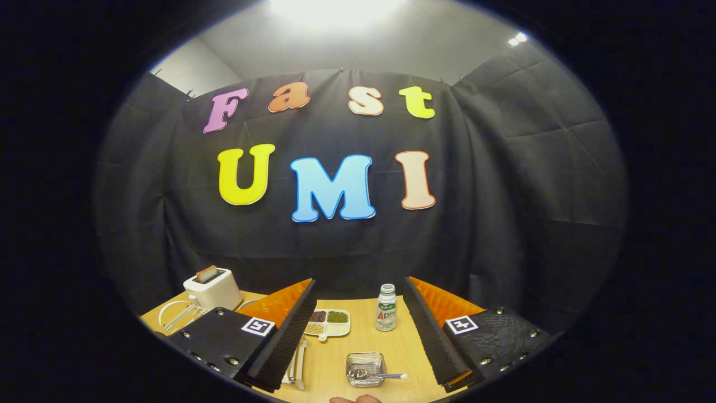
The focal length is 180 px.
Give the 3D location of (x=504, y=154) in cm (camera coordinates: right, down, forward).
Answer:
(64.3, -28.1, 61.1)

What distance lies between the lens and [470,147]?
77.1 centimetres

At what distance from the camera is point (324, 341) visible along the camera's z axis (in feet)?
1.214

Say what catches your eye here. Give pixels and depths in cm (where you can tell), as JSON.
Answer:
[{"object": "spoon", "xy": [386, 375]}, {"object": "basket", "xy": [364, 368]}, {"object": "table", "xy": [392, 347]}, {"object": "divided tray", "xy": [329, 323], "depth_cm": 45.6}, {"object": "small bottle", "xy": [386, 308], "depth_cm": 40.1}, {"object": "white toaster", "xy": [213, 288]}]

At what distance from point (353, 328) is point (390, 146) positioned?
0.820m

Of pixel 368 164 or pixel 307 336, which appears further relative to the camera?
pixel 368 164

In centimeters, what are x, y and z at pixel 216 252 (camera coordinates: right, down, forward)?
(-70.2, 24.0, 64.3)

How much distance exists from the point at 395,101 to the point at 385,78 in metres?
0.214

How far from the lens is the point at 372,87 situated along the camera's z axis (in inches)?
29.90

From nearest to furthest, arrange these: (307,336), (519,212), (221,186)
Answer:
(307,336)
(519,212)
(221,186)

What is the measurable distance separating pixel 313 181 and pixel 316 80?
25.82 inches

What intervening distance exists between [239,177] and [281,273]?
20.50 inches

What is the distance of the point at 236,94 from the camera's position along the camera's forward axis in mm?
635

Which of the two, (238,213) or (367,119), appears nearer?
(238,213)

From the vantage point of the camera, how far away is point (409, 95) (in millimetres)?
790

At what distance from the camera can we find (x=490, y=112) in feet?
2.076

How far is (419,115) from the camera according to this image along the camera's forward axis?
794mm

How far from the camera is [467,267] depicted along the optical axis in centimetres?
75.5
